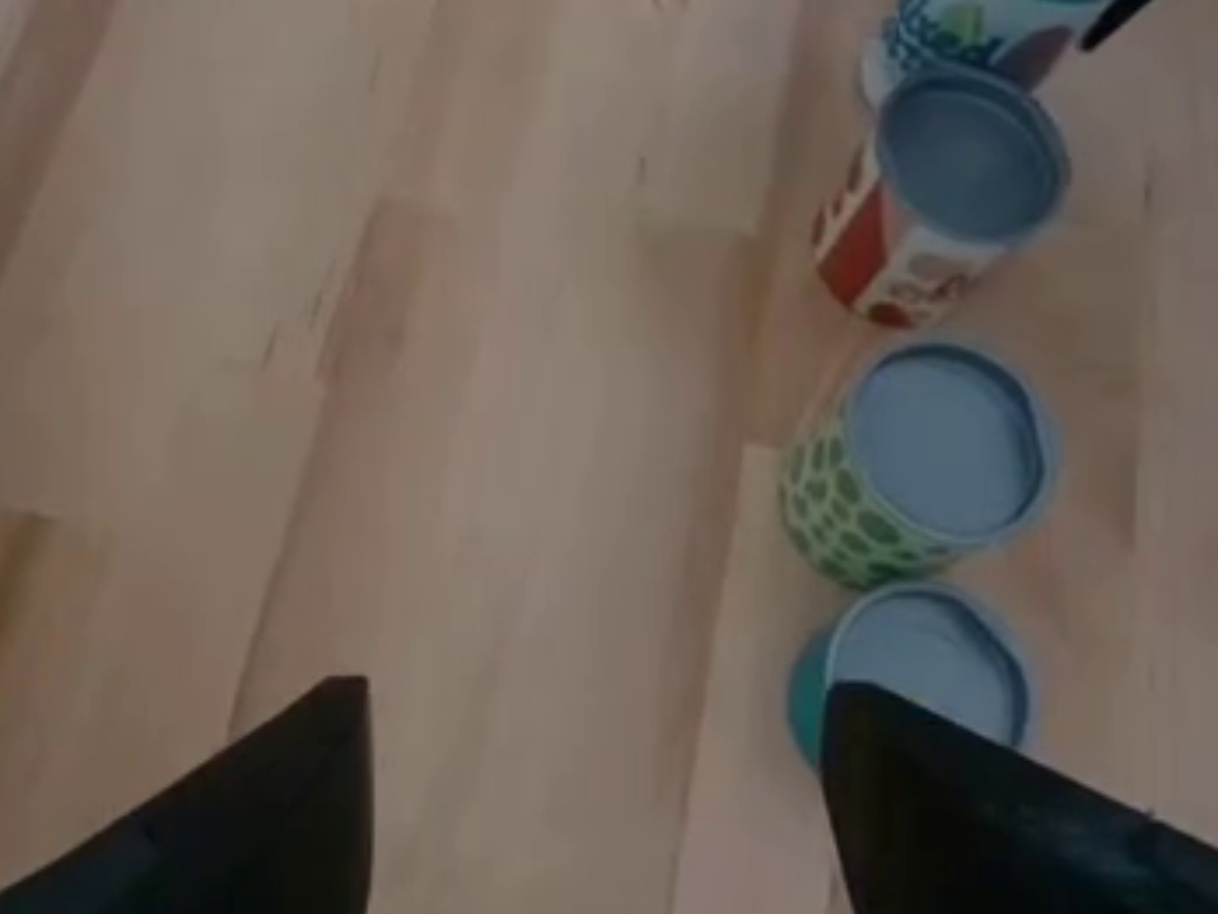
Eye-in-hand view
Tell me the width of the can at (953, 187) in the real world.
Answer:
roughly 5.6 cm
